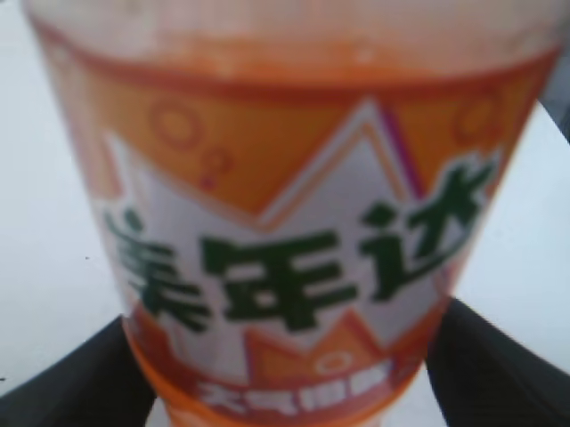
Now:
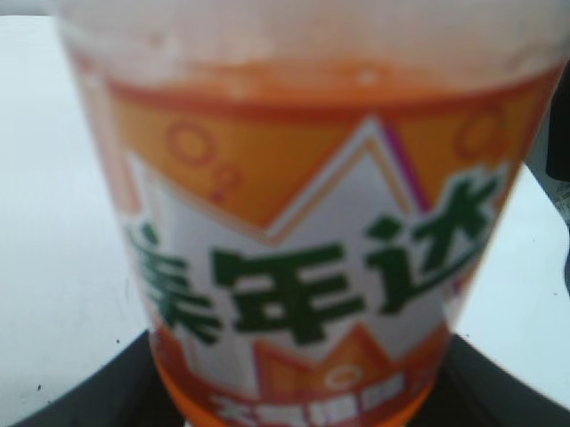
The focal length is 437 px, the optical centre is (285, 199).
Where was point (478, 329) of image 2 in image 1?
[511, 226]
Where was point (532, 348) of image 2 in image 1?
[553, 241]
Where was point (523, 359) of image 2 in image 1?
[545, 248]
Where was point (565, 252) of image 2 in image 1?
out of view
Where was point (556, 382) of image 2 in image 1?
out of view
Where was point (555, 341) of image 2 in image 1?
out of view
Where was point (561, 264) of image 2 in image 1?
out of view
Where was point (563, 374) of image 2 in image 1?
out of view
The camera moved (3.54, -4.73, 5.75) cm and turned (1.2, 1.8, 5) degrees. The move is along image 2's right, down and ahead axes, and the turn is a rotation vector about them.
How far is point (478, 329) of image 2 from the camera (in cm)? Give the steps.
Same point in image 1: (511, 226)
Lens distortion: small
Corrected for the turn = (511, 226) rotated by (-1.2, -1.8, -5) degrees = (496, 216)
Shift in y = 216 - 329 = -113 px
Pixels from centre = 216 - 199 = 17 px
Depth = (focal length · move down - pixels from centre · move ahead) / shift = (437 · (-4.73) - 17 · 5.75) / (-113) = (-2067.01 - 97.75) / (-113) = -2164.76 / (-113) = 19.2 cm
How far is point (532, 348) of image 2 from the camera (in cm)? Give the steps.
Same point in image 1: (553, 241)
Lens distortion: small
Corrected for the turn = (553, 241) rotated by (-1.2, -1.8, -5) degrees = (538, 227)
Shift in y = 227 - 348 = -121 px
Pixels from centre = 227 - 199 = 28 px
Depth = (focal length · move down - pixels from centre · move ahead) / shift = (437 · (-4.73) - 28 · 5.75) / (-121) = (-2067.01 - 161) / (-121) = -2228.01 / (-121) = 18.4 cm
